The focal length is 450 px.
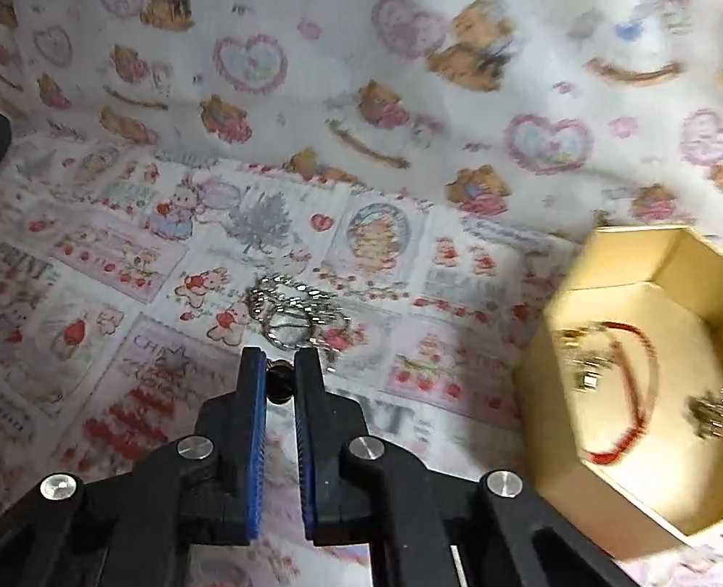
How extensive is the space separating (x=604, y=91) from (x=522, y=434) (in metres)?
0.128

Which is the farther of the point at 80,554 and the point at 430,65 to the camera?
the point at 430,65

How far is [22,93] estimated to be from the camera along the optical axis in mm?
220

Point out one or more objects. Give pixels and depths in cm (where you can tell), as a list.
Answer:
- chain (295, 312)
- printed cloth (105, 265): 18.3 cm
- gold box (715, 511)

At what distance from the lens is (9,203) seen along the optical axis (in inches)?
8.11

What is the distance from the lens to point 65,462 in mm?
134

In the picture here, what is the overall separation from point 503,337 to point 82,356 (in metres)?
0.173

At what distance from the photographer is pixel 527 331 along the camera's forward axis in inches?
6.93

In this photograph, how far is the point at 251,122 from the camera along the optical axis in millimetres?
201

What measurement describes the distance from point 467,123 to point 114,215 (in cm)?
17.6

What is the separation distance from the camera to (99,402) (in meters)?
0.150

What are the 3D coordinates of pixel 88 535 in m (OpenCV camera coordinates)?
(-0.046, 0.046, 0.060)

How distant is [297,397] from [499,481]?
1.95 inches

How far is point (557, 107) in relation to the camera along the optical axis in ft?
0.489

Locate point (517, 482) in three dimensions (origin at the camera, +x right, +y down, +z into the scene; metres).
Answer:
(0.031, 0.036, 0.077)

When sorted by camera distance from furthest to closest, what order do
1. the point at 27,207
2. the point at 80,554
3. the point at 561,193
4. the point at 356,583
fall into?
the point at 27,207 → the point at 561,193 → the point at 356,583 → the point at 80,554

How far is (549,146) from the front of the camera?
164 millimetres

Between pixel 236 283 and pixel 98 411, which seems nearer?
pixel 98 411
